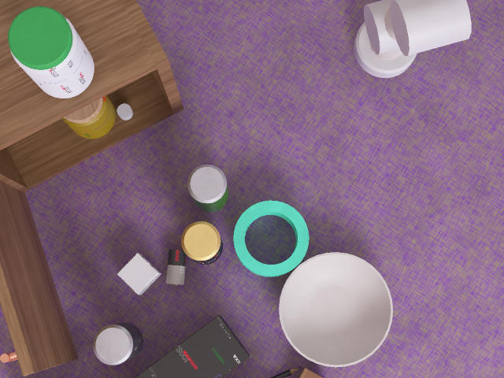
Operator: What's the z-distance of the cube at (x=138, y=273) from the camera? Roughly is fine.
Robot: 1.4 m
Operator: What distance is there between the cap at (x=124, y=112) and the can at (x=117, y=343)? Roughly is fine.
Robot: 0.3 m
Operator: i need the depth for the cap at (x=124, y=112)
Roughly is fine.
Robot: 1.4 m
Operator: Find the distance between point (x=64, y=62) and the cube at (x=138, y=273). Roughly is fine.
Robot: 0.4 m
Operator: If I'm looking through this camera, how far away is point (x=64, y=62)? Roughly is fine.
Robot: 1.0 m
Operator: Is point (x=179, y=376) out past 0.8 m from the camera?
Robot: yep
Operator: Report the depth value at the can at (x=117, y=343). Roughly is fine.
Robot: 1.2 m
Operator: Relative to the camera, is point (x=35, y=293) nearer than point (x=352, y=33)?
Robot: yep
